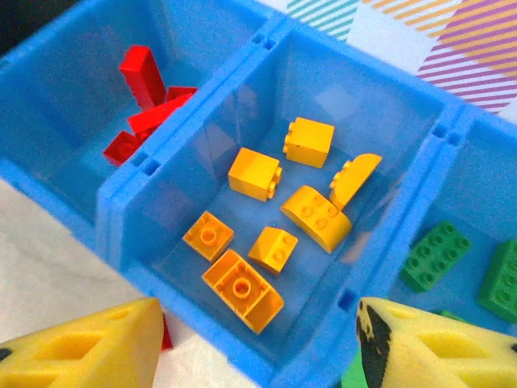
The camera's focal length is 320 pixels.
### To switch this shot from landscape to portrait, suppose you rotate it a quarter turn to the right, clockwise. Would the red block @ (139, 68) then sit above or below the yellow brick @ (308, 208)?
above

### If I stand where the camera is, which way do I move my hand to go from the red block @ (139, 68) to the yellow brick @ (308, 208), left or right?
right

